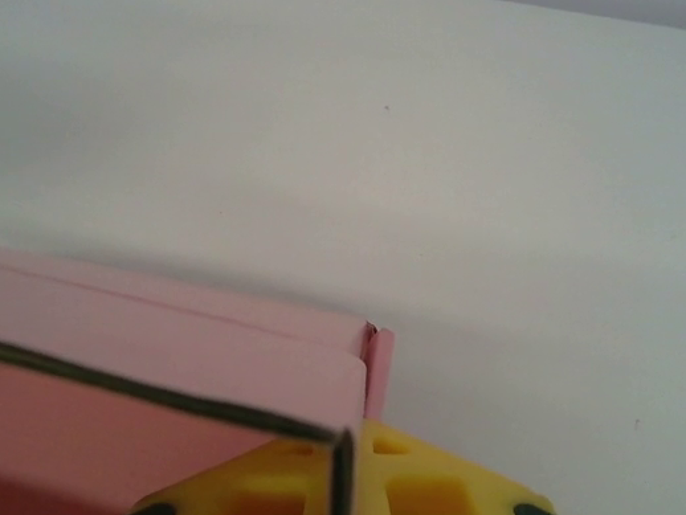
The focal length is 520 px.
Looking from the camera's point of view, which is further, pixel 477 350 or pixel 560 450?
pixel 477 350

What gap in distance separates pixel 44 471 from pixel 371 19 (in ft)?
1.094

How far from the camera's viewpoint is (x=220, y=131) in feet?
0.908

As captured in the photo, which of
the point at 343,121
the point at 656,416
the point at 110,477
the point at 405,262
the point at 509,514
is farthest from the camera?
the point at 343,121

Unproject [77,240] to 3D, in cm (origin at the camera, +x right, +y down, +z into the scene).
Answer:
(-11.7, -0.8, 22.5)

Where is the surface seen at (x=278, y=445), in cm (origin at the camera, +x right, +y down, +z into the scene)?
(-1.0, 3.0, 8.2)

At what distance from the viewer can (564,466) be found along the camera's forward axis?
0.169 metres

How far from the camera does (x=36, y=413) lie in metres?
0.171

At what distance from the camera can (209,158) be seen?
0.263 m

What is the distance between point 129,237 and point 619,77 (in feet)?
0.997

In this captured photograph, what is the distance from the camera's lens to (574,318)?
20.6 centimetres

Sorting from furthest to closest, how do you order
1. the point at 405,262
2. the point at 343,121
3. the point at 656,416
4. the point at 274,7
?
the point at 274,7, the point at 343,121, the point at 405,262, the point at 656,416

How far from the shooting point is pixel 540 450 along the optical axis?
0.172 metres

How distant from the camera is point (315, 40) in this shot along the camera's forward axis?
343 millimetres

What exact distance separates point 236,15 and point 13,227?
221 millimetres

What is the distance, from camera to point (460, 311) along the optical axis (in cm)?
20.7

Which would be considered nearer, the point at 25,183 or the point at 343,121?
the point at 25,183

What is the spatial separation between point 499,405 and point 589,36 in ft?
0.969

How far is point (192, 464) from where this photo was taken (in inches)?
6.40

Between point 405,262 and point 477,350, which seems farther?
point 405,262

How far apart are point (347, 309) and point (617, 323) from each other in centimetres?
10.7

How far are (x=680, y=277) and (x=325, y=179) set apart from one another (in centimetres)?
16.4

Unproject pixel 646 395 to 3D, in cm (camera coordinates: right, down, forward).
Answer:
(10.9, 4.9, 18.6)
